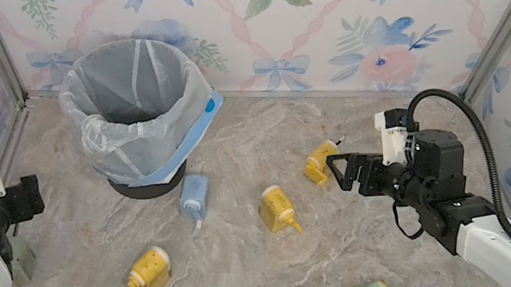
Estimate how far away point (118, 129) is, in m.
0.798
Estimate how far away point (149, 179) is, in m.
0.885
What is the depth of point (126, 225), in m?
0.992
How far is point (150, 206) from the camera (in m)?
1.020
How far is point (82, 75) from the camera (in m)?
0.906
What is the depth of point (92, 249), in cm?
95.7
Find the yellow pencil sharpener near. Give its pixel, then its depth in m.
(150, 274), 0.848 m
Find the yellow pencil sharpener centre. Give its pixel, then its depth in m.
(276, 209), 0.932 m
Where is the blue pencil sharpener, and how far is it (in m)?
(195, 189), 0.959 m
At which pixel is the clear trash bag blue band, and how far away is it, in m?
(145, 106), 1.031 m
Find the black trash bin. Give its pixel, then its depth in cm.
(138, 193), 103.4 cm
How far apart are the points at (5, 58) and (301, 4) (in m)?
0.723
